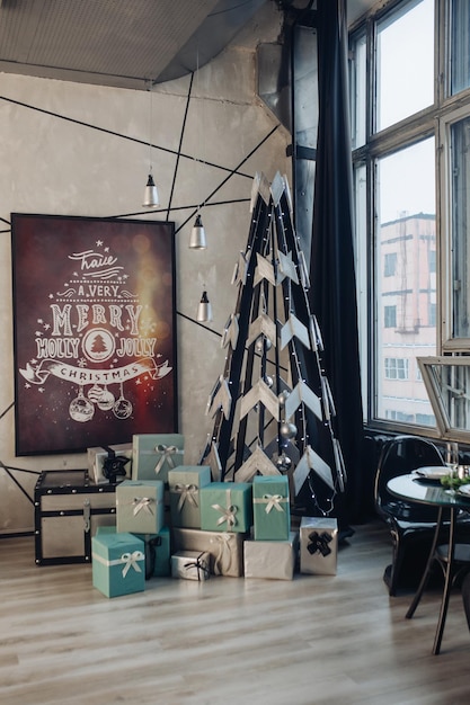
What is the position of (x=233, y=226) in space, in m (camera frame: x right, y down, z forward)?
(-0.01, -0.96, 5.24)

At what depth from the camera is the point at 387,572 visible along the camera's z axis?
11.7 feet

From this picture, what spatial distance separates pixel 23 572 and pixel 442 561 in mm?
2294

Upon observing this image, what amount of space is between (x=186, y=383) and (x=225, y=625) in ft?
7.51

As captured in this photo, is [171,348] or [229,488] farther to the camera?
[171,348]

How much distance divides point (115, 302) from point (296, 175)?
1.70m

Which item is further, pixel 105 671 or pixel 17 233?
pixel 17 233

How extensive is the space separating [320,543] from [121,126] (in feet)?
10.3

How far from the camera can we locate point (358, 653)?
9.00 ft

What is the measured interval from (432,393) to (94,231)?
8.25 feet

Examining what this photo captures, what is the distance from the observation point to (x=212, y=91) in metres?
5.14

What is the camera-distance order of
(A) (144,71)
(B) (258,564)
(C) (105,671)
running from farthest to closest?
(A) (144,71)
(B) (258,564)
(C) (105,671)

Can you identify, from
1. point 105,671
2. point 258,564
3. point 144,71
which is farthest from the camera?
point 144,71

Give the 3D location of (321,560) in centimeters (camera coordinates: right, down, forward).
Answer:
(47, 112, 372)

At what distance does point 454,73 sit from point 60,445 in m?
3.49

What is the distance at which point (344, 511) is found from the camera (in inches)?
185

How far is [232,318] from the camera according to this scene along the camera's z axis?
14.1ft

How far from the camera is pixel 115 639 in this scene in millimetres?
2916

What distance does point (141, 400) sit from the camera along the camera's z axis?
492 centimetres

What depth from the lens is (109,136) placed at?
484cm

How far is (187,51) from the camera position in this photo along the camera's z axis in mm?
4664

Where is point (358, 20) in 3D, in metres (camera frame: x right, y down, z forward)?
(0.92, -2.45, 5.09)
